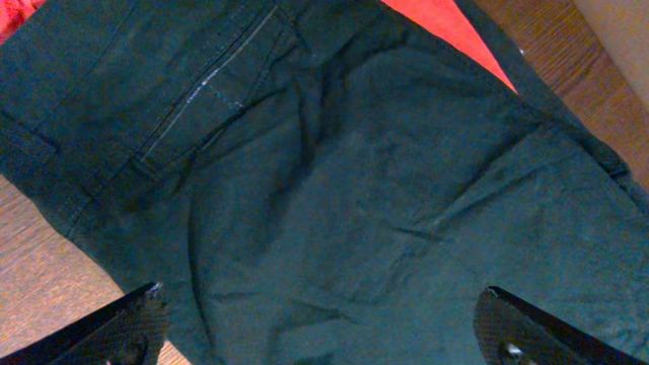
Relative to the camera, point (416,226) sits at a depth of 8.9 in.
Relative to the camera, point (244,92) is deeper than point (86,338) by 5.8 in.
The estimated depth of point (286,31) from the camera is 8.5 in.
